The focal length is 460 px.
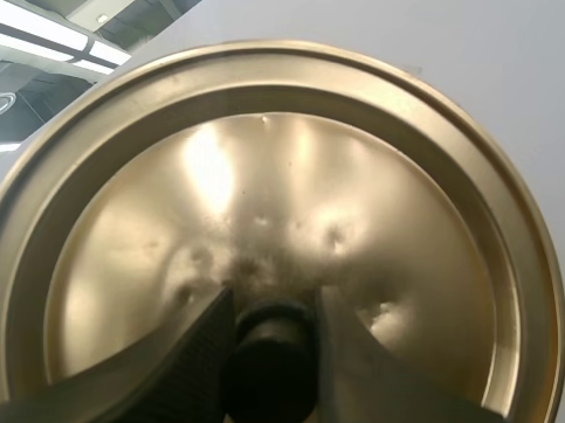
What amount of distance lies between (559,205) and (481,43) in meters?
0.139

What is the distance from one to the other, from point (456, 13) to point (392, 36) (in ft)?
0.173

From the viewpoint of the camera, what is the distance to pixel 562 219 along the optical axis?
1.117 feet

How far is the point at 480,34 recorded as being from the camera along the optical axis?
1.062 feet

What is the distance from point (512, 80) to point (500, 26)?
4.2 cm

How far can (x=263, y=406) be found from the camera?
0.115 m

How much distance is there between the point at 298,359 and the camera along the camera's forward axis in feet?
0.371

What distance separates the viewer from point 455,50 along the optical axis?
1.065ft

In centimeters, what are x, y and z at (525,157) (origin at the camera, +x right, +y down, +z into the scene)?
(18.5, -4.1, 33.0)

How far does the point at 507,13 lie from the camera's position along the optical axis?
32.2 cm

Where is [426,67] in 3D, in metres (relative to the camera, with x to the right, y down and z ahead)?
(0.107, -0.108, 0.327)

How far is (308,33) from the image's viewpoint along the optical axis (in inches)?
12.99

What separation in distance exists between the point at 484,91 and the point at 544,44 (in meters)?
0.059

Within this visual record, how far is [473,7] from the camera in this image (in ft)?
1.063
